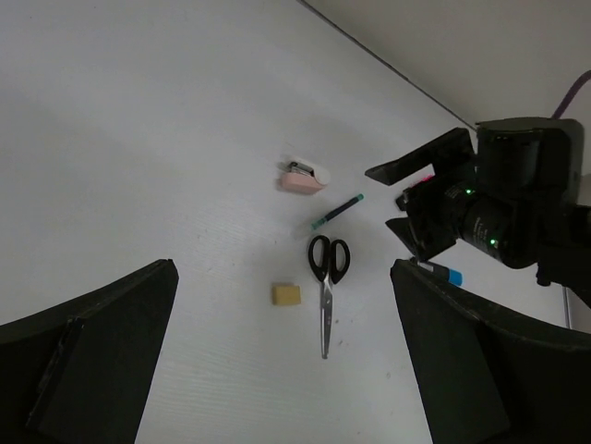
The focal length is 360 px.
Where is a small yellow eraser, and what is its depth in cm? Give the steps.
Position in the image: (286, 295)
Edges: (272, 295), (300, 295)
Size in the image = 300 - 272 = 28 px
Actual size ≈ 3.5 cm
Depth = focal length × actual size / size in the image = 360 × 3.5 / 28 = 45.0 cm
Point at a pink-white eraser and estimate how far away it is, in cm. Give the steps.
Position in the image: (296, 182)
Edges: (280, 179), (323, 188)
Size in the image = √((323 - 280)² + (188 - 179)²) = 44 px
Actual size ≈ 5.9 cm
Depth = focal length × actual size / size in the image = 360 × 5.9 / 44 = 48.3 cm
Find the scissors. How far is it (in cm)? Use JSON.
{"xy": [327, 272], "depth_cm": 47.8}
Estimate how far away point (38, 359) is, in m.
0.072
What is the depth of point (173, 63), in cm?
45.2
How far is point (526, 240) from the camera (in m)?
0.285
